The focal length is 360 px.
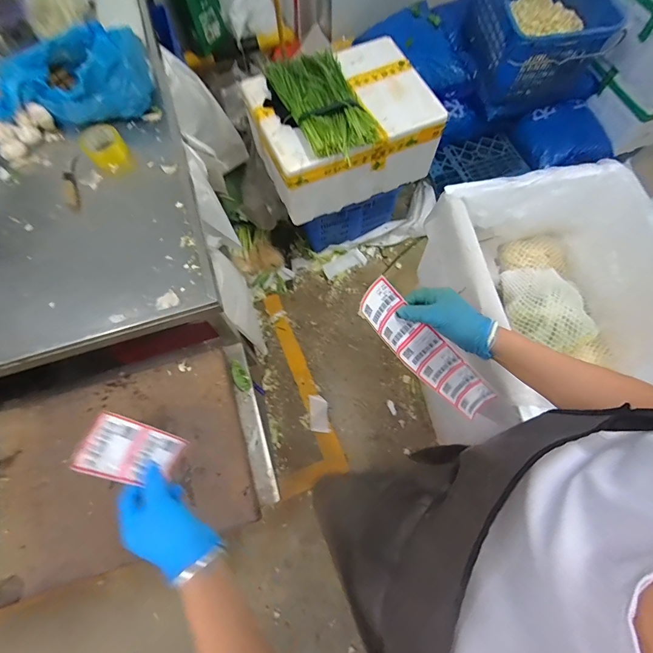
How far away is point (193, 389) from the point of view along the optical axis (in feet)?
3.036

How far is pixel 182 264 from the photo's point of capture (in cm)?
83.0

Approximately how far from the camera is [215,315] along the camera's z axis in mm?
892

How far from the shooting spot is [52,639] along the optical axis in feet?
3.854

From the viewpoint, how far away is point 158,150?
3.121 feet

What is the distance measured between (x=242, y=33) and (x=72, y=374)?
79.24 inches

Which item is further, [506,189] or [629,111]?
[629,111]

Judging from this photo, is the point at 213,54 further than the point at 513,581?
Yes

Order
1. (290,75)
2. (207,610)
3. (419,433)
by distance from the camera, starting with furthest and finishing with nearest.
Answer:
1. (419,433)
2. (290,75)
3. (207,610)

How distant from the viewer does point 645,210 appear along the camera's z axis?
2.587 feet

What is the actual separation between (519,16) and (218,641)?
2.228 meters

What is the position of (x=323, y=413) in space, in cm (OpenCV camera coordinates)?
(-1.1, 35.6, 145.2)

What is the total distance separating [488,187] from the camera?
82.0 cm

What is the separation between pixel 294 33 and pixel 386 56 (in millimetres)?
1110

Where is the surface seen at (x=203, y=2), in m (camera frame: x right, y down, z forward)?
(-0.623, -1.634, 1.794)

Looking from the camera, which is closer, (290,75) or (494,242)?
(494,242)

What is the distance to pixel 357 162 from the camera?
119.1 cm

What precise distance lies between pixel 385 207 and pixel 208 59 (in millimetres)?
1385

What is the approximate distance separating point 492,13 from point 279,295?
1457 millimetres

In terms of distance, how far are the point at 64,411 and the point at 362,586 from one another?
0.860m

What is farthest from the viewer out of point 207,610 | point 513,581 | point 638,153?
point 638,153

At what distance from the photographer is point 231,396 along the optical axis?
3.183 feet

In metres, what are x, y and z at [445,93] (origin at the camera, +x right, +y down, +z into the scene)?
(0.573, -1.124, 1.716)
